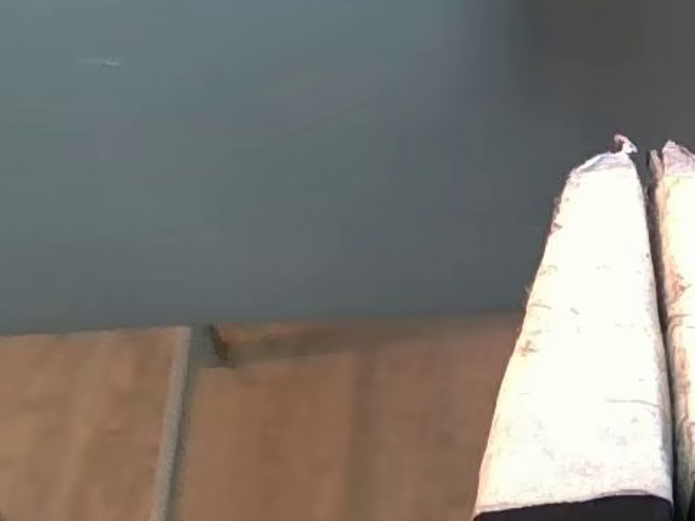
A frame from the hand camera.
Pixel <409, 387> sits deeper in the scene than pixel <658, 127>, by 70.9 centimeters.
In the depth comparison of pixel <105, 173> and pixel <465, 422>, the closer one is pixel <105, 173>.
Pixel <310, 148> has a depth from the camera of 26.7 centimeters.
